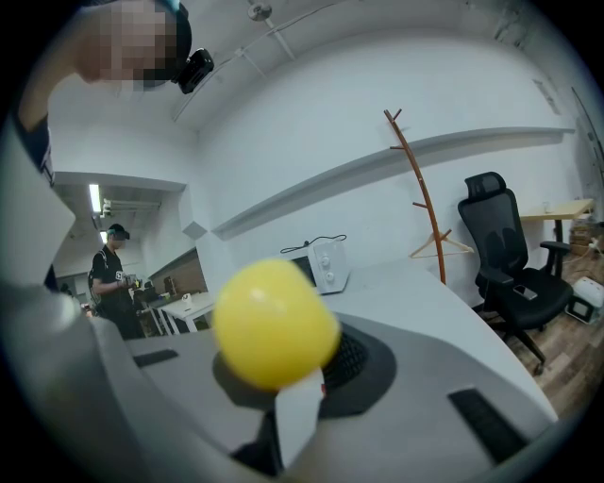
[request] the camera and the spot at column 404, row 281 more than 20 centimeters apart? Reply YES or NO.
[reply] YES
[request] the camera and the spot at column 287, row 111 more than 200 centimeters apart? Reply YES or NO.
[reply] NO
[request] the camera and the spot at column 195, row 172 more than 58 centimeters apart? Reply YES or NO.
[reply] YES
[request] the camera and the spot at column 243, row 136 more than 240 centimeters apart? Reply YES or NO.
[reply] NO
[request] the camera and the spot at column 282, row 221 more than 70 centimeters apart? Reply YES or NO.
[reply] YES
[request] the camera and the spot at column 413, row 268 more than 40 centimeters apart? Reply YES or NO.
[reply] YES
